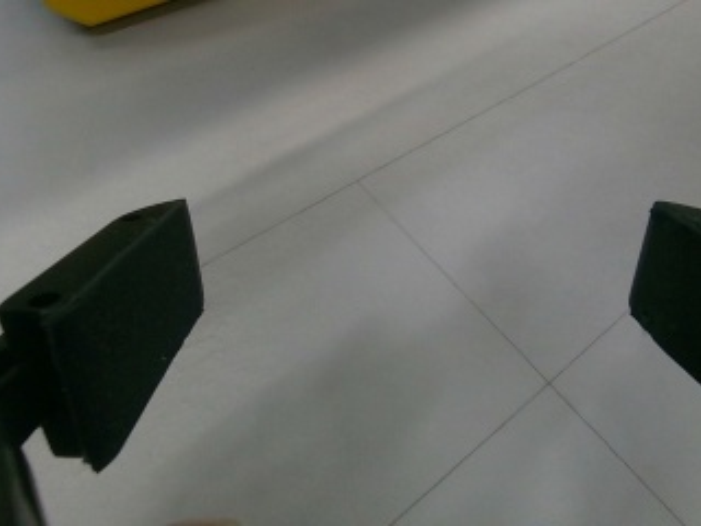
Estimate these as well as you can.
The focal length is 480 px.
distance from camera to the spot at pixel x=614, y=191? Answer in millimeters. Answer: 171 mm
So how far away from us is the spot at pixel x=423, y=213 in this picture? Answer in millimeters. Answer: 166 mm
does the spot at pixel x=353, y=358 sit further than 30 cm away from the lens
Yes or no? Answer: no
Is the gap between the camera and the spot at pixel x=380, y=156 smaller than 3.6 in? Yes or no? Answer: no
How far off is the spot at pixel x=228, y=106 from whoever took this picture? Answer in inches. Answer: 7.7 in
